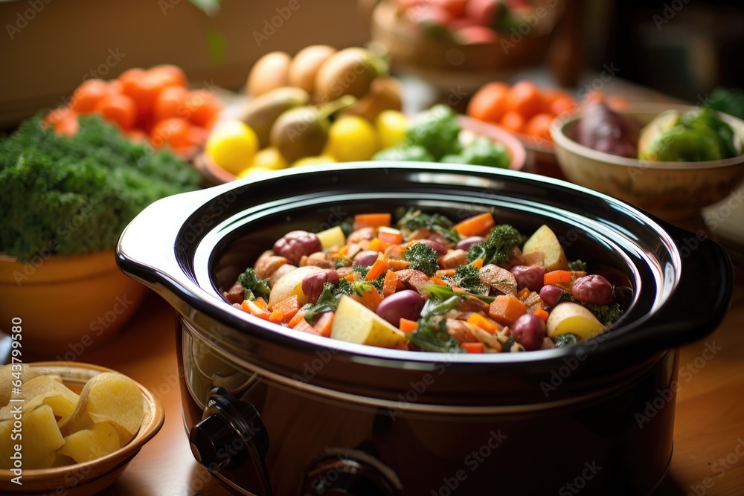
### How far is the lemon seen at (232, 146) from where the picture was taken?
110.3 centimeters

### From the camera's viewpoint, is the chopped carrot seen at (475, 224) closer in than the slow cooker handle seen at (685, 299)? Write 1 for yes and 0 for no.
0

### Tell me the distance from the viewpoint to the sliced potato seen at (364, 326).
67.3 centimeters

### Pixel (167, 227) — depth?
73.8 centimeters

